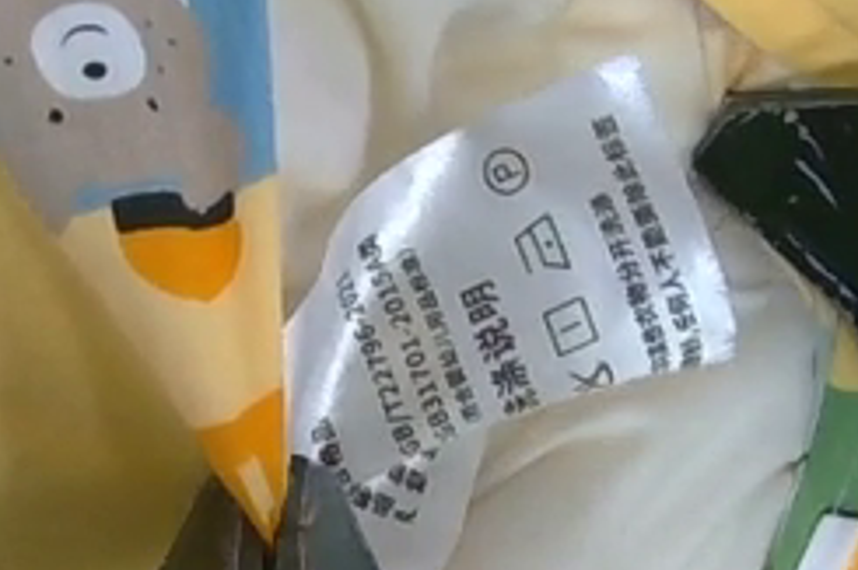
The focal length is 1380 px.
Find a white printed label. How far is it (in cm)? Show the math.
Position in the image: (527, 267)
Edge pixels: (386, 171), (575, 393)
Size in the image = √((575 - 386)² + (393 - 171)²) = 292 px
Physical size ≈ 3.4 cm
Depth = focal length × physical size / size in the image = 1380 × 3.4 / 292 = 16.1 cm
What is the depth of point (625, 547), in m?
0.165
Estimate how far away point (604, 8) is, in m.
0.165
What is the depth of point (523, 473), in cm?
16.3
